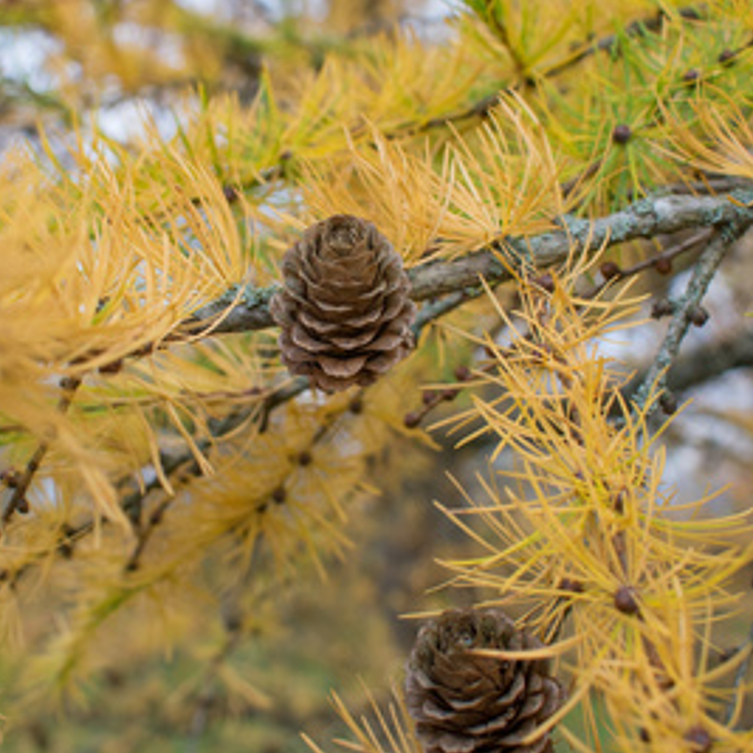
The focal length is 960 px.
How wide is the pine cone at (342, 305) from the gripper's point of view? ~2.6 cm
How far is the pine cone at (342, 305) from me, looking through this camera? ~16.8 cm
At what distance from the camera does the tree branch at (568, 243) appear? ~19.5 cm
